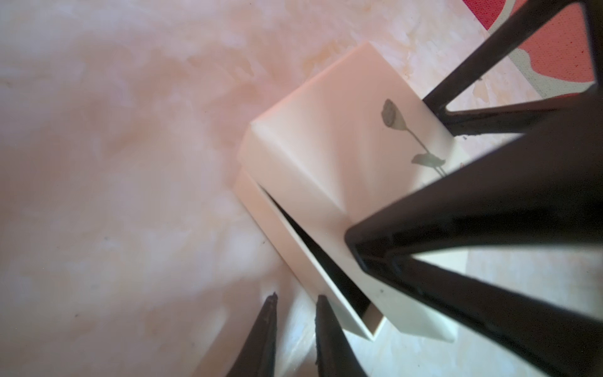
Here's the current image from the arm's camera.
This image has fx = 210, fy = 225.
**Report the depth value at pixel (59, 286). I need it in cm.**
8.2 cm

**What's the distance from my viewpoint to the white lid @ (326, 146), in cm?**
7.1 cm

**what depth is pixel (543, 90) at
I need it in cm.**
36.2 cm

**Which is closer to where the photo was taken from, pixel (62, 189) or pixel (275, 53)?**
Pixel (62, 189)

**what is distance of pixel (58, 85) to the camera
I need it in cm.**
10.1 cm

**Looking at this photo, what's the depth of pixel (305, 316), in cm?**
11.1 cm

